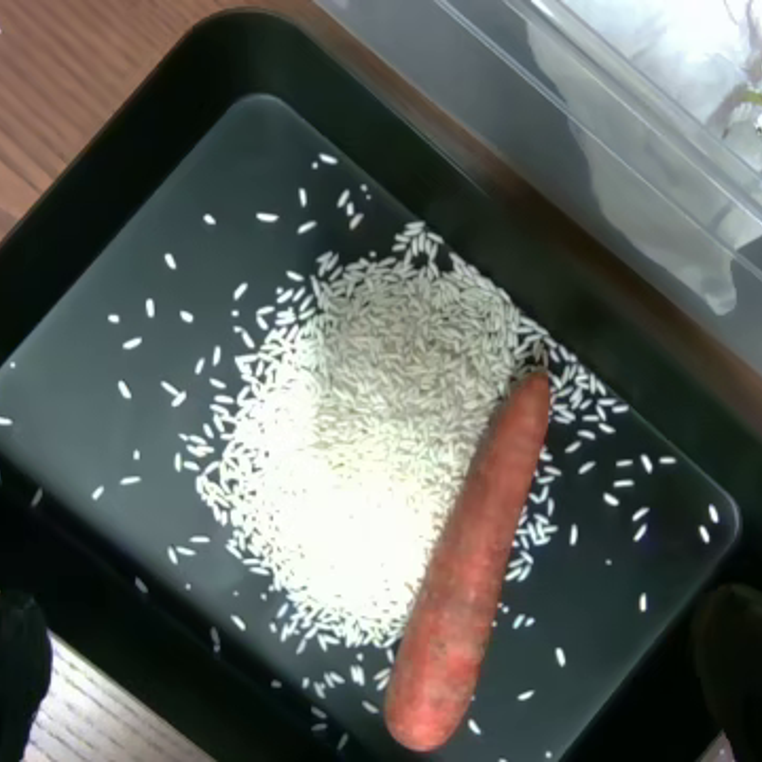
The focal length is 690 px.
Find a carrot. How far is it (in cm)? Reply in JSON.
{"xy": [434, 676], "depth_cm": 22.3}
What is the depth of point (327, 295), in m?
0.245
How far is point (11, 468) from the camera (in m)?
0.238
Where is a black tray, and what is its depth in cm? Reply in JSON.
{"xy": [246, 75], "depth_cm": 23.2}
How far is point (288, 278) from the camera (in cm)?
24.4
